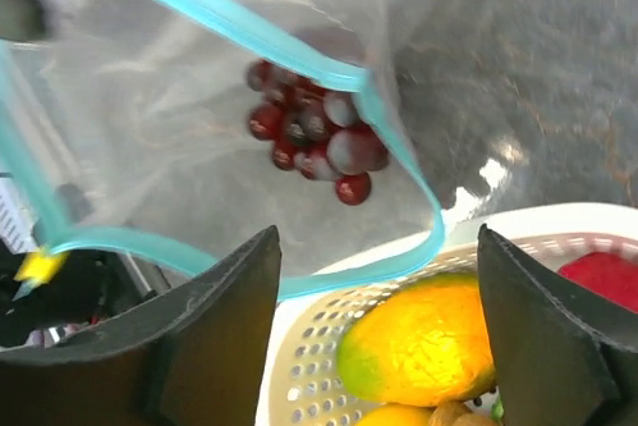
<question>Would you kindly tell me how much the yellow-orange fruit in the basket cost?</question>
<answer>Sorry, I can't tell its price from the photo.</answer>
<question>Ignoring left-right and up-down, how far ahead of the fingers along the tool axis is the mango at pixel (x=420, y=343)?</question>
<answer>1.4cm</answer>
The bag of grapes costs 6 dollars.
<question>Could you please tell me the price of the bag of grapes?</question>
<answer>6 dollars</answer>
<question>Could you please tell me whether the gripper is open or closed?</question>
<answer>The gripper is open.</answer>
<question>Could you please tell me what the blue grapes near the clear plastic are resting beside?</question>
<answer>The grapes are dark red, not blue.</answer>
